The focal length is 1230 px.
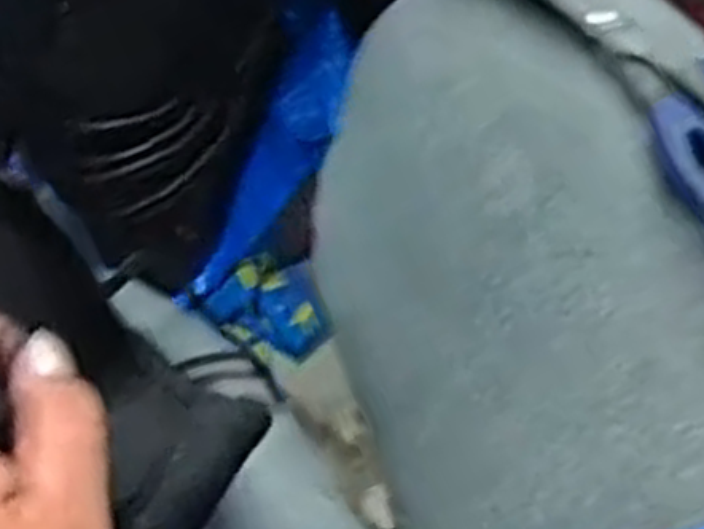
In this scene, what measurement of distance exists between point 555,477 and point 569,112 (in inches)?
4.45

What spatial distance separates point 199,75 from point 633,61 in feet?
1.38

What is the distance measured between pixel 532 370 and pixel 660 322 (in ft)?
0.14

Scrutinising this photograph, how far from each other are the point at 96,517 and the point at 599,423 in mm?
155

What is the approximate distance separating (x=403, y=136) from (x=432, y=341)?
0.228ft

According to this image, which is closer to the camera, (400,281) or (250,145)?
(400,281)

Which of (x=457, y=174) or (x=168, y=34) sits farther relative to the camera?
(x=168, y=34)

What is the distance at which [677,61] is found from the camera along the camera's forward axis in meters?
0.40

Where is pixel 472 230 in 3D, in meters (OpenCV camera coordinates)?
(0.038, -0.011, 0.397)

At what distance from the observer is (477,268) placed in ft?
1.30

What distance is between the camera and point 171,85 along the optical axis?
76.3 cm

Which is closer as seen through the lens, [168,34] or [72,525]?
[72,525]

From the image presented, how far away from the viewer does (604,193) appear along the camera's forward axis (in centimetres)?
38.0

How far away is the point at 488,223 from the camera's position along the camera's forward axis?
0.39 metres

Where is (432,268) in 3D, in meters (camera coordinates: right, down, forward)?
(0.026, 0.001, 0.408)

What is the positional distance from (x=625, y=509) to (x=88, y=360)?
16.4cm

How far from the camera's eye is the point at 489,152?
1.286 ft

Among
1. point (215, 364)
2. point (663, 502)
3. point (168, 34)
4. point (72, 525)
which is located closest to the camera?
point (72, 525)

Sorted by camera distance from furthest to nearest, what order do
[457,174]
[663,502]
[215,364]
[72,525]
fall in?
1. [215,364]
2. [457,174]
3. [663,502]
4. [72,525]

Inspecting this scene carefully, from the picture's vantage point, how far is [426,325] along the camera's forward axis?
0.41 m

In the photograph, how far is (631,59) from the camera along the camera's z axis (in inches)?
15.32

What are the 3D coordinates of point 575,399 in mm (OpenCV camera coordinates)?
(68, 41, 381)

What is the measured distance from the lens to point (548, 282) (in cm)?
38.5
